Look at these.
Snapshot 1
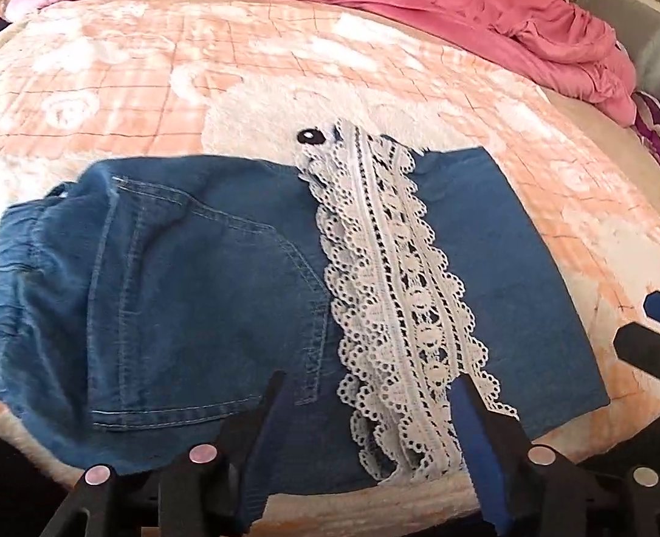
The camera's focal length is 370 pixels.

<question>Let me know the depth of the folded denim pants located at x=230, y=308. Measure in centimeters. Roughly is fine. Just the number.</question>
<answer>16</answer>
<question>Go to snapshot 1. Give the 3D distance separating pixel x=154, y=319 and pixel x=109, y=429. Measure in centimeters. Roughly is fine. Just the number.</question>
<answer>5</answer>
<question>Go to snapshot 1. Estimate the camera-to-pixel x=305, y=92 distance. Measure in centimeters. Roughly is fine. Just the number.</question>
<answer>35</answer>
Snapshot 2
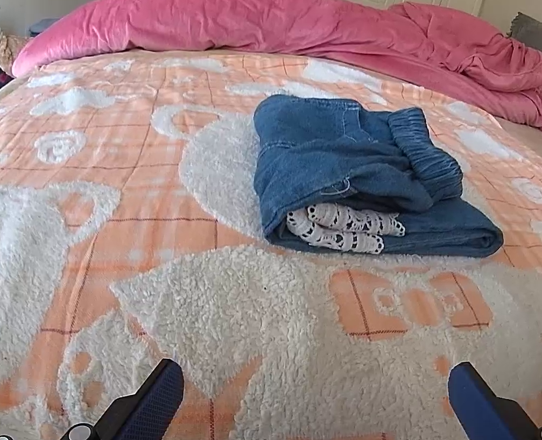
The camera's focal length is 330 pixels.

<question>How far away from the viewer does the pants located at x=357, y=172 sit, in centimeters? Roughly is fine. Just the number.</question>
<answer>17</answer>
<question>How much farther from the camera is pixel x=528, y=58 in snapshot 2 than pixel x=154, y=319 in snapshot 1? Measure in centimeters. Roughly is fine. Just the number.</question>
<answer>59</answer>
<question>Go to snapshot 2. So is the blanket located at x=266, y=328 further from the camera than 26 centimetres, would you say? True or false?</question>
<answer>false</answer>
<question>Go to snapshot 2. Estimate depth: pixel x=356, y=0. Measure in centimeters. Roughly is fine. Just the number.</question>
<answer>218</answer>
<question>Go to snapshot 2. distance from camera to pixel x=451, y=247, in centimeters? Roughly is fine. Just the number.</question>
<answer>21</answer>
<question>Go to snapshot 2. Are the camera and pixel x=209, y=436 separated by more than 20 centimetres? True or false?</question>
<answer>false</answer>
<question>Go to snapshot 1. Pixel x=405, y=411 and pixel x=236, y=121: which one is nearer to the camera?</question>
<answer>pixel x=405, y=411</answer>
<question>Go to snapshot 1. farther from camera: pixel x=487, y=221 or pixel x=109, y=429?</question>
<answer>pixel x=487, y=221</answer>
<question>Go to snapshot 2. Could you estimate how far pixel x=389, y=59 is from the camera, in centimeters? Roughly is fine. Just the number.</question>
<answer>75</answer>
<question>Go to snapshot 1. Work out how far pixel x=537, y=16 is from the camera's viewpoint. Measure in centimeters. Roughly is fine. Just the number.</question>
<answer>69</answer>
